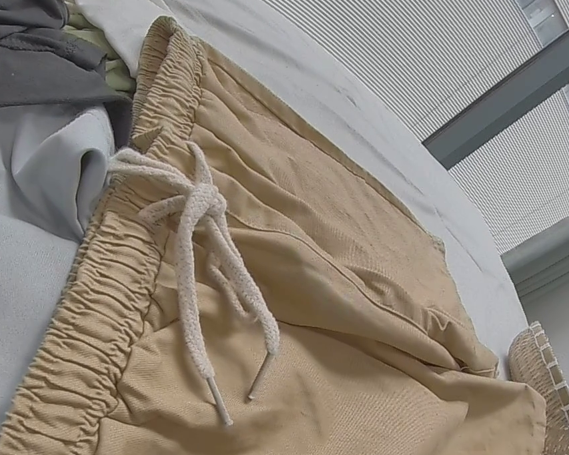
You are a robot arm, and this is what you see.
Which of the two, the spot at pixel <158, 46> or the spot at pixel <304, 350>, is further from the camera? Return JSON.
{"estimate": "spot at pixel <158, 46>"}
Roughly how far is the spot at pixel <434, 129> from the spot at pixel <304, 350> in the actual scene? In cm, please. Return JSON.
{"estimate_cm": 148.4}
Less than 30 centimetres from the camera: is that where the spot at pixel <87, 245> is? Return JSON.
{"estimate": true}
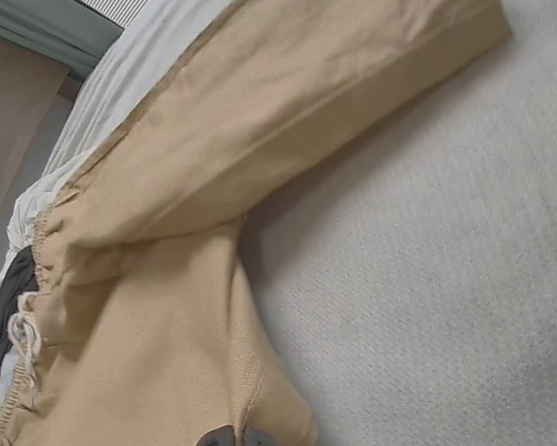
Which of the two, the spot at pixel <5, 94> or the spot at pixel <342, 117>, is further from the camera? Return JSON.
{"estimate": "spot at pixel <5, 94>"}
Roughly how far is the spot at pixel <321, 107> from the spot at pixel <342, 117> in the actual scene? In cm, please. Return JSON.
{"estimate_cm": 0.9}
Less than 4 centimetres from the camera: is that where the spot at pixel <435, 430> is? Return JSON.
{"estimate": false}
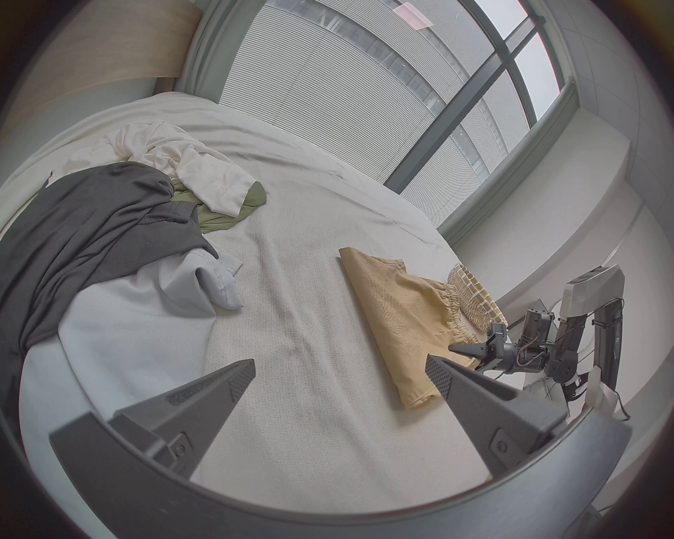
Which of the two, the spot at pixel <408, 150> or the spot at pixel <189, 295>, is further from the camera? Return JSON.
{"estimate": "spot at pixel <408, 150>"}
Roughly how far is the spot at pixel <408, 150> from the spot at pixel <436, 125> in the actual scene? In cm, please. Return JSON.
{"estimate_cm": 29.7}
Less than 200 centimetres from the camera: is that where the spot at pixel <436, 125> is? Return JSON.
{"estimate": true}
